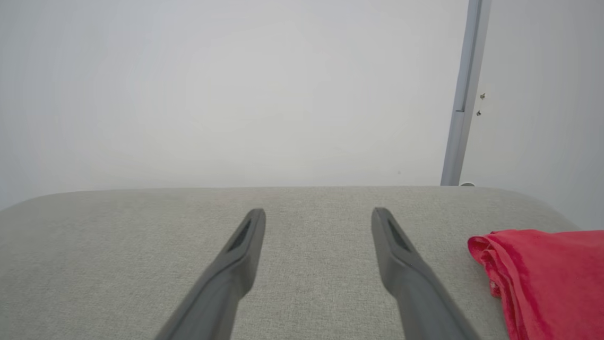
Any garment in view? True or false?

True.

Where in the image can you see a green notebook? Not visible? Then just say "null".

null

